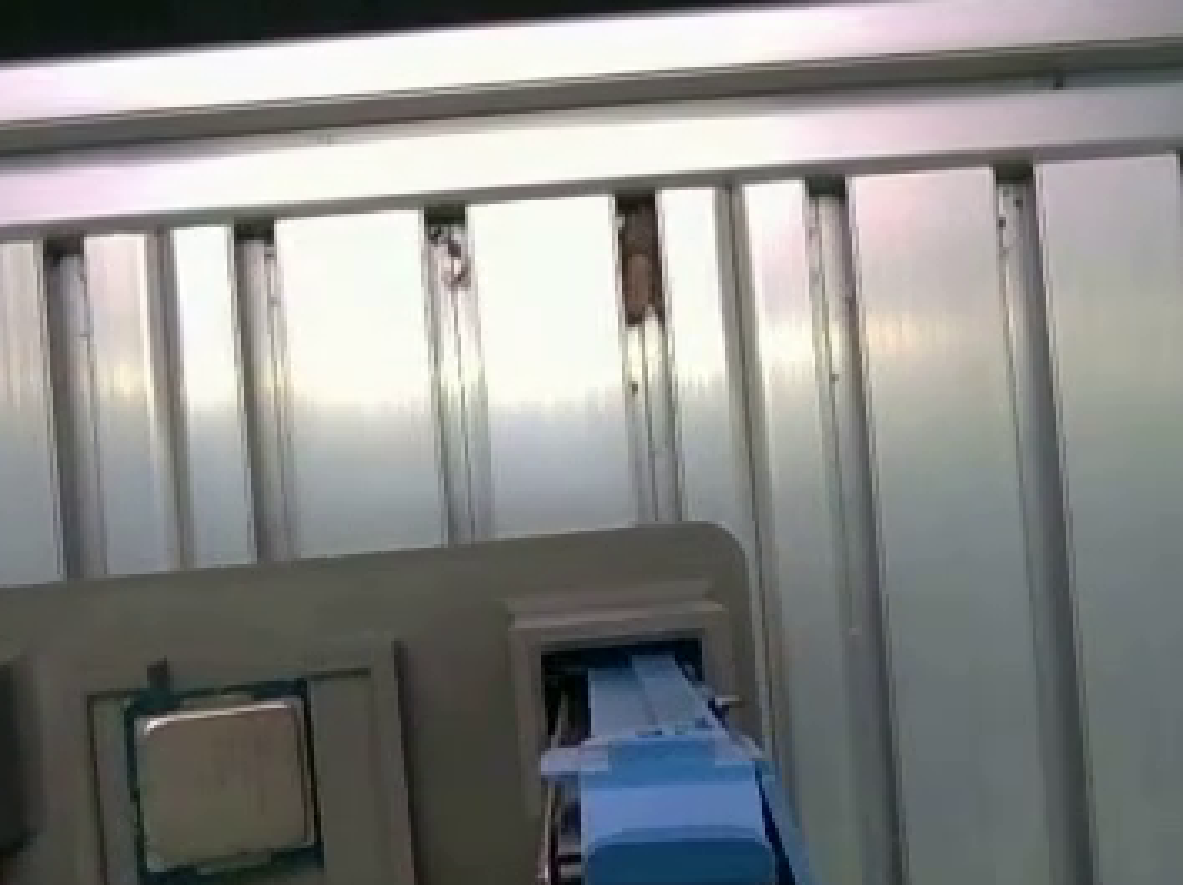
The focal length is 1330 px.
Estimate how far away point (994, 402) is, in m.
0.279
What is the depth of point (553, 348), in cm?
27.8
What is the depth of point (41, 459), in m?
0.275
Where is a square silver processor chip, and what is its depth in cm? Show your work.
Location: (218, 766)
Edges: (138, 792), (308, 777)
Apparent size = √((308 - 138)² + (792 - 777)²) = 171 px
Real size ≈ 3.2 cm
Depth = focal length × real size / apparent size = 1330 × 3.2 / 171 = 24.9 cm
